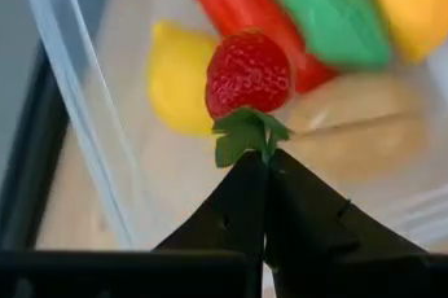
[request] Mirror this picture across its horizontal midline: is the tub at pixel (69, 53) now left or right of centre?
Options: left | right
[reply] left
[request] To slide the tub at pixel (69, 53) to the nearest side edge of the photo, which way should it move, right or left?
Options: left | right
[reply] left
